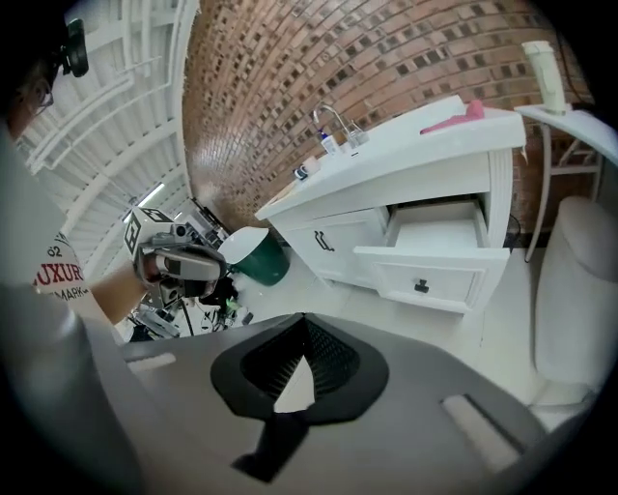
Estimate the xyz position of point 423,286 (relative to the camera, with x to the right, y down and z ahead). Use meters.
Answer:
(0.294, 0.112, 0.309)

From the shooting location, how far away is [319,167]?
0.78 m

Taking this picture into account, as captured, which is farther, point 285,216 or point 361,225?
point 285,216

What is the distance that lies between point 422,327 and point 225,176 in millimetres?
2622

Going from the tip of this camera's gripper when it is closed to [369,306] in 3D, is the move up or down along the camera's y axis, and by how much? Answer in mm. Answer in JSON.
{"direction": "down", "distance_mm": 323}

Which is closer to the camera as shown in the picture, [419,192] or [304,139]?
[419,192]

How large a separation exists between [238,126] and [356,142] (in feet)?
3.98

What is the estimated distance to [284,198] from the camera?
0.60 m

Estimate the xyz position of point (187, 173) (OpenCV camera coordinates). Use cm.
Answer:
(-305.0, -175.5, 285.9)

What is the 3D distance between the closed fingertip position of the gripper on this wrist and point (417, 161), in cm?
32.4

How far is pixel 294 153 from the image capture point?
103.4 centimetres

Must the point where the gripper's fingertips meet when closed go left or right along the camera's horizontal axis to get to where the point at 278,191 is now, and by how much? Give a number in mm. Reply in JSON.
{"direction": "left", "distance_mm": 307}

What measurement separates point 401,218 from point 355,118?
0.66 metres

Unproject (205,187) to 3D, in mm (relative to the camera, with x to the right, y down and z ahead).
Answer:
(-2244, -1214, 2672)

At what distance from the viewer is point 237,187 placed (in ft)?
6.20

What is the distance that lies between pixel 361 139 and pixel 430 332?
0.94 meters

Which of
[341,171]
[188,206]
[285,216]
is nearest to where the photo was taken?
[341,171]

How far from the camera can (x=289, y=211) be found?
0.69m

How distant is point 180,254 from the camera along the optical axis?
15.7 cm

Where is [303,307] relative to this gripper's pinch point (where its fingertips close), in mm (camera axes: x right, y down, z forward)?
(-32, 474, 1019)

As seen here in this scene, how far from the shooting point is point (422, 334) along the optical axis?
500 millimetres

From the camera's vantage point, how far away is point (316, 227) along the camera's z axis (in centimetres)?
66.0

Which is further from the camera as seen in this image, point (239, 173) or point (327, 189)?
point (239, 173)

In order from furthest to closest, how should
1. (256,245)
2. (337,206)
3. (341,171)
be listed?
1. (256,245)
2. (337,206)
3. (341,171)

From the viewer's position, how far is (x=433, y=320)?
508mm

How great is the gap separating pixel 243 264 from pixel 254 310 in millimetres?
549

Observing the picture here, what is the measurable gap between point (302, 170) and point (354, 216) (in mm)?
562
